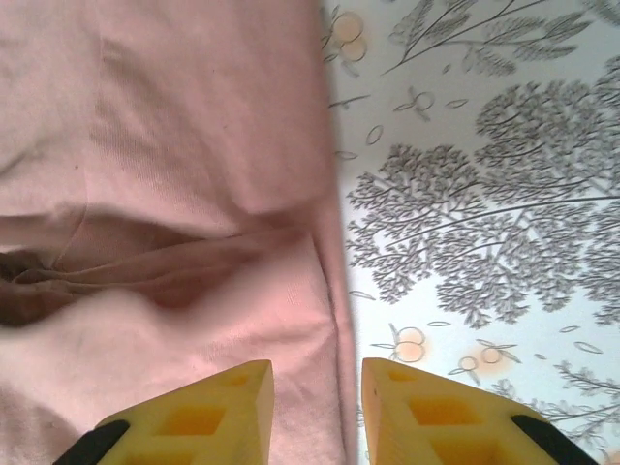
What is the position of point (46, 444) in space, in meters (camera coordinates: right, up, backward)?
(-0.124, -0.099, -0.174)

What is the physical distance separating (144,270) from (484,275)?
130 millimetres

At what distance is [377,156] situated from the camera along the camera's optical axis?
0.136m

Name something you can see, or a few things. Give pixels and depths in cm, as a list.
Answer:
- pink cloth (174, 145): 13.9 cm

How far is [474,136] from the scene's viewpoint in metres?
0.129

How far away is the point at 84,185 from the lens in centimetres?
14.6

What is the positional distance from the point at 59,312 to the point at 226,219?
0.080 m

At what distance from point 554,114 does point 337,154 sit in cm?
7.3

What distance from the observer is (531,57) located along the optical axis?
0.122m

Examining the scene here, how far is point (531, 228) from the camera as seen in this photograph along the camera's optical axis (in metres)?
0.132

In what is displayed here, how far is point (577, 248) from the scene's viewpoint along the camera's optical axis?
13.0cm

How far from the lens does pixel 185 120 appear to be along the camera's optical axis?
13.9 cm

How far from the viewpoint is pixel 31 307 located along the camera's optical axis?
156 mm

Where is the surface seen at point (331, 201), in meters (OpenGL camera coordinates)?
(0.007, 0.012, -0.142)

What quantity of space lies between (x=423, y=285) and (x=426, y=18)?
3.65 inches

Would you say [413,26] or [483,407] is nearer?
[483,407]

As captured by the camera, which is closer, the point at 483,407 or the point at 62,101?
the point at 483,407

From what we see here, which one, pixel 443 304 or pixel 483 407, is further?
pixel 443 304
